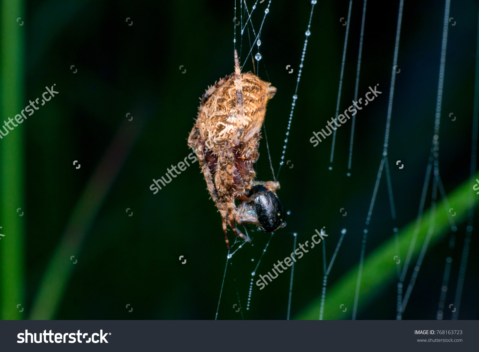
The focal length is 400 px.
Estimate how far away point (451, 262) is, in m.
0.06
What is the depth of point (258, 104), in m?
0.04
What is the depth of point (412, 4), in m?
0.06
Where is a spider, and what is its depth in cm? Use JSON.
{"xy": [235, 150], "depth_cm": 4.2}
